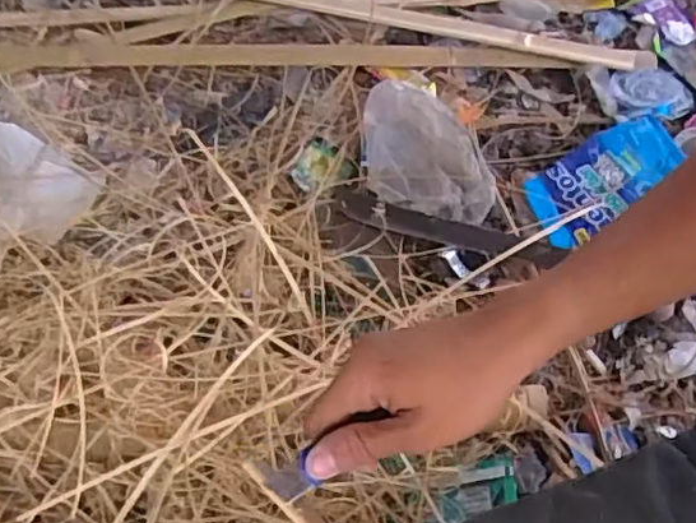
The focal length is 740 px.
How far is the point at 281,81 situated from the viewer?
101.0 centimetres

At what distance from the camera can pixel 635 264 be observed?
1.323 ft

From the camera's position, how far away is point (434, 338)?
1.362 ft

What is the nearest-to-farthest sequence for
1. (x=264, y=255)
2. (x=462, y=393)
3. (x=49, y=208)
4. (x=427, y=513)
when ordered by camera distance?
(x=462, y=393) → (x=427, y=513) → (x=264, y=255) → (x=49, y=208)

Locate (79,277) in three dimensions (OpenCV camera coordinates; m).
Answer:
(-0.249, 0.018, 0.768)

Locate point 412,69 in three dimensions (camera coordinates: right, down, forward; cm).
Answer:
(8.9, -25.0, 98.3)

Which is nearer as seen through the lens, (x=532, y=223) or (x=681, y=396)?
(x=681, y=396)

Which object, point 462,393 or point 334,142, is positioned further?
point 334,142

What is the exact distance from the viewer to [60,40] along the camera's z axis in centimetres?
106.8

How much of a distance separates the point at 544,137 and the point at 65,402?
0.598 m

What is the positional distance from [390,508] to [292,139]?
0.471 metres

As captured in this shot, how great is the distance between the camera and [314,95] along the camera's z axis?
988mm

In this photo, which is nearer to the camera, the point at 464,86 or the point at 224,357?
the point at 224,357

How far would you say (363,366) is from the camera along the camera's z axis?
41.1 cm

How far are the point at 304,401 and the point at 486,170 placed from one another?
366 millimetres

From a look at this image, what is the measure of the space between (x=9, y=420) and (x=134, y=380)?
9.5 cm

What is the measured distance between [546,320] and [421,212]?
1.570 feet

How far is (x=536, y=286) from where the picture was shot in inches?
16.30

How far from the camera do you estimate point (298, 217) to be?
2.874 feet

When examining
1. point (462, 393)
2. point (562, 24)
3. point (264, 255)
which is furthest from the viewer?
point (562, 24)

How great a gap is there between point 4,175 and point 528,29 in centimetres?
67.2

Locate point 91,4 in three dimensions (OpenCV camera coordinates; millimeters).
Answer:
(-337, -347, 1110)

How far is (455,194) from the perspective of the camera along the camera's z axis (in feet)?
2.826
